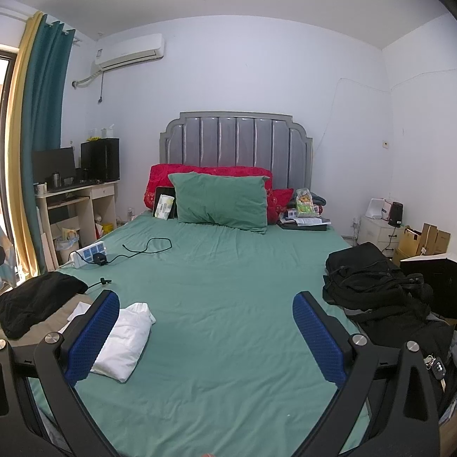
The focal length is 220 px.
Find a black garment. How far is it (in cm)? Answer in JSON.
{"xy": [39, 297], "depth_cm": 47.9}
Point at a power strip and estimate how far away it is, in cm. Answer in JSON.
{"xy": [88, 251], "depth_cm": 87.2}
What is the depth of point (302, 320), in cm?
10.6
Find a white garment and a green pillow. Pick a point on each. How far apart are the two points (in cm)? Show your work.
White garment: at (117, 359), depth ≈ 38.4 cm
Green pillow: at (234, 202), depth ≈ 135.0 cm
Gap in the image plane ≈ 59.9 cm
Depth gap = 135.0 - 38.4 = 96.6 cm
Total distance = √(gap in the image plane² + depth gap²) = √(59.9² + 96.6²) = 113.7 cm
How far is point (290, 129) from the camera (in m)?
1.72
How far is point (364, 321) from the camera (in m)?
0.47
